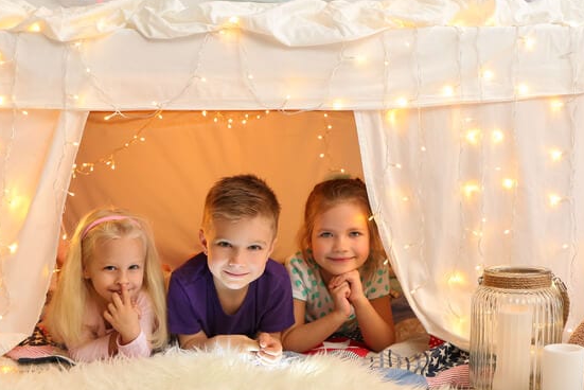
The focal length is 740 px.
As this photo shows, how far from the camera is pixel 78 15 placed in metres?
1.72

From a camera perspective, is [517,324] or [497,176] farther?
[497,176]

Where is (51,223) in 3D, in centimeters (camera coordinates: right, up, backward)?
(-59, -7, -178)

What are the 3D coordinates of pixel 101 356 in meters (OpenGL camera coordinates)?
(-0.48, -0.41, -1.81)

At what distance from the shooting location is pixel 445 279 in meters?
1.86

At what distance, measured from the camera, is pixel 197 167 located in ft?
8.56

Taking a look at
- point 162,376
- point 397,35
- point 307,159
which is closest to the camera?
point 162,376

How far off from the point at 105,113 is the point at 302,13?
81 cm

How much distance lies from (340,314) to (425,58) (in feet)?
2.18

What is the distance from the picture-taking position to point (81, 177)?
2546 mm

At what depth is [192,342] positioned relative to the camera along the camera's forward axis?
6.16 feet

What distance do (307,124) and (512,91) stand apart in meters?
0.90

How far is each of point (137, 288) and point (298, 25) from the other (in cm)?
77

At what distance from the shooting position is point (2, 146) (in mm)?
1766

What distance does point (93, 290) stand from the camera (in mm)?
1912

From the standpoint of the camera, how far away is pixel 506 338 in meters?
1.56

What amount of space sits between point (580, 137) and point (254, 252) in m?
0.86

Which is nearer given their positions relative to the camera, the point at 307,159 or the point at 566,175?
the point at 566,175

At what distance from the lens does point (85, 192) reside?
2.55 m

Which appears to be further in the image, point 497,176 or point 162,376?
point 497,176

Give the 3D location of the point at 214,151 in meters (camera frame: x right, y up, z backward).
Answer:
(-0.28, 0.16, -2.61)

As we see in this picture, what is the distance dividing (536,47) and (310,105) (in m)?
0.57

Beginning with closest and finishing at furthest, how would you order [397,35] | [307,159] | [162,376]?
[162,376] < [397,35] < [307,159]
